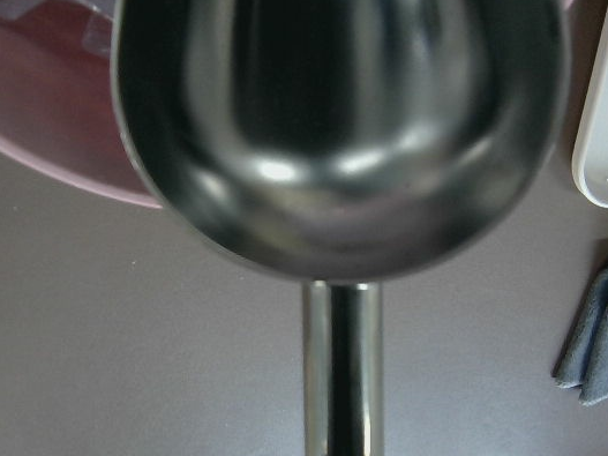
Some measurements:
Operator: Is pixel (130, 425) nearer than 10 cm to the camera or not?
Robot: No
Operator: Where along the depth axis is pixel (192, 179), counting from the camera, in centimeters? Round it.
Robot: About 11 cm
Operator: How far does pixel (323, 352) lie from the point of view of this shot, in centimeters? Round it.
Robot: About 10 cm
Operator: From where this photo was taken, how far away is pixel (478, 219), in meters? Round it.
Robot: About 0.12 m
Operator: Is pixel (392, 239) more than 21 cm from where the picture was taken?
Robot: No
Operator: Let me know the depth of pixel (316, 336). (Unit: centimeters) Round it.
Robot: About 10 cm
